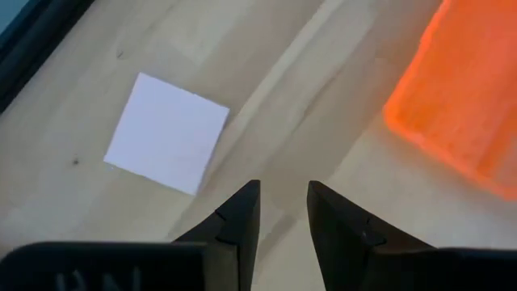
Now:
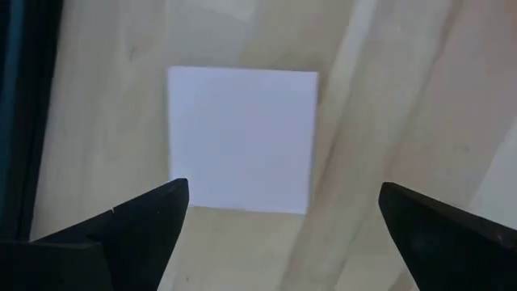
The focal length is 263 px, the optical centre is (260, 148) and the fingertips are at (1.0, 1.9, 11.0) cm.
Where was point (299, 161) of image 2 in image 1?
[201, 159]
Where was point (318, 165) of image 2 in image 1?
[212, 167]
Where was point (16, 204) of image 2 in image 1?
out of view
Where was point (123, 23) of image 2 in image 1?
[121, 34]
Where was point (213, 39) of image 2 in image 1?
[173, 66]
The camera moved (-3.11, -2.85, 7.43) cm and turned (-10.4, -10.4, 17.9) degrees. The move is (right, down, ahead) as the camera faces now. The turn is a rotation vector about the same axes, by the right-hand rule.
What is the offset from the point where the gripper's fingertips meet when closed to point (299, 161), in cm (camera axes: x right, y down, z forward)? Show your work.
In image 1: (201, 159)
Lens distortion: small
With the camera's turn undone = (201, 159) rotated by (10.4, 10.4, -17.9) degrees = (248, 122)
Parallax in x = 248 - 299 = -51 px
Pixels from centre = 248 - 260 = -12 px
Depth = (focal length · move right - pixels from centre · move ahead) / parallax = (263 · (-3.11) - (-12) · 7.43) / (-51) = (-817.93 - (-89.16)) / (-51) = -728.77 / (-51) = 14.3 cm
Right of the camera = (x - centre x) · depth / focal length = (299 - 260) · 14.3 / 263 = 2.1 cm
Down from the camera = (y - centre y) · depth / focal length = (161 - 148) · 14.3 / 263 = 0.7 cm
From the fingertips = (right, down, depth) - fingertips = (2.1, 0.7, 14.3) - (1.0, 1.9, 11.0) = (1.1, -1.2, 3.3) cm
Between the fingers? no
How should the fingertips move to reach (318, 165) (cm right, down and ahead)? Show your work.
In image 1: (212, 167)
Lens distortion: small
With the camera's turn undone = (212, 167) rotated by (10.4, 10.4, -17.9) degrees = (260, 126)
Parallax in x = 260 - 318 = -58 px
Pixels from centre = 260 - 260 = 0 px
Depth = (focal length · move right - pixels from centre · move ahead) / parallax = (263 · (-3.11) - 0 · 7.43) / (-58) = (-817.93 - 0) / (-58) = -817.93 / (-58) = 14.1 cm
Right of the camera = (x - centre x) · depth / focal length = (318 - 260) · 14.1 / 263 = 3.1 cm
Down from the camera = (y - centre y) · depth / focal length = (165 - 148) · 14.1 / 263 = 0.9 cm
From the fingertips = (right, down, depth) - fingertips = (3.1, 0.9, 14.1) - (1.0, 1.9, 11.0) = (2.1, -1.0, 3.1) cm
Between the fingers? no
